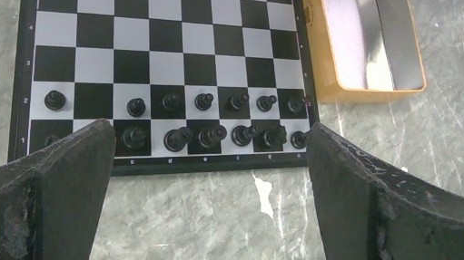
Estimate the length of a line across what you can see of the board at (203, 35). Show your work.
Physical size: about 27.8 cm
Endpoints: (19, 20), (307, 44)
Apparent size = sqrt((307 - 19)^2 + (44 - 20)^2) = 289 px
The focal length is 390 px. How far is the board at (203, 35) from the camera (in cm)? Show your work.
Depth = focal length * physical size / apparent size = 390 * 27.8 / 289 = 37.5 cm
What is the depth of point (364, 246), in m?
0.086
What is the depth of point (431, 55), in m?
0.510
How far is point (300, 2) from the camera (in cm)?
43.5
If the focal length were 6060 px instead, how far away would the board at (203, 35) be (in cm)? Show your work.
Depth = focal length * physical size / apparent size = 6060 * 27.8 / 289 = 582.9 cm
